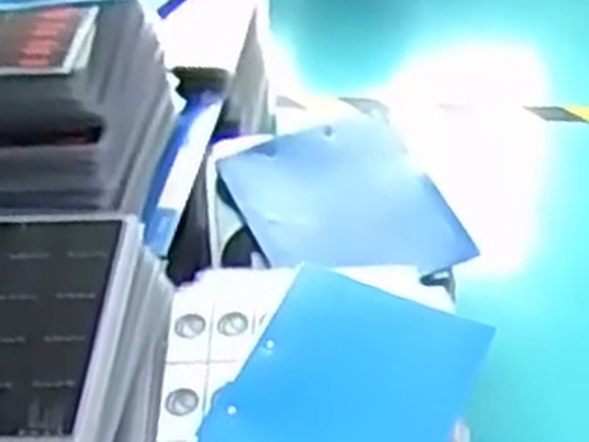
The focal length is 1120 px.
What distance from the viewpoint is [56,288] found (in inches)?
44.13

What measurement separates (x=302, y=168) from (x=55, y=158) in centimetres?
32.5

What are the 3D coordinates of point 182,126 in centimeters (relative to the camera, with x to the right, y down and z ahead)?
(-14.9, -12.7, 157.0)

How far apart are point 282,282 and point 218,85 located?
442mm

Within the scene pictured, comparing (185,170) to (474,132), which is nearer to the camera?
(185,170)

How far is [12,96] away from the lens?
4.411 ft

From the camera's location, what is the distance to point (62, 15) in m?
1.373

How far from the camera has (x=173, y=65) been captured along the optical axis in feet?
5.146

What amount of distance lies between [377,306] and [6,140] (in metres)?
0.481

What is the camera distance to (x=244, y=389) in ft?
3.689

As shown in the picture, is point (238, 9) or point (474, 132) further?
point (474, 132)

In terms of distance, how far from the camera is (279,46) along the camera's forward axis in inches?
88.23

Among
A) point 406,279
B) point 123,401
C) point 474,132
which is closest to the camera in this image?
point 123,401

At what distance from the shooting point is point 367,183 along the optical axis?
4.900 ft

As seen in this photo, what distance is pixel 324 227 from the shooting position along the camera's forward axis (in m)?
1.454

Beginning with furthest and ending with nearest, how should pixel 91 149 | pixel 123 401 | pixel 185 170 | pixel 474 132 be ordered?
pixel 474 132, pixel 185 170, pixel 91 149, pixel 123 401

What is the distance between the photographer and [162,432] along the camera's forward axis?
1.121 meters

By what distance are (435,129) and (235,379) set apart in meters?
0.896

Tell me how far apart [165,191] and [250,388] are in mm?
442

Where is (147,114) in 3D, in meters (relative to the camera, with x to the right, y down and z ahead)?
(-0.186, -0.136, 1.499)

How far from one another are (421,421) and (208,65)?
0.735m

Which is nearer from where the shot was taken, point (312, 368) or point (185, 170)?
point (312, 368)

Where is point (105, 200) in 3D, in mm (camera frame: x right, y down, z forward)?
(-223, -22, 1384)
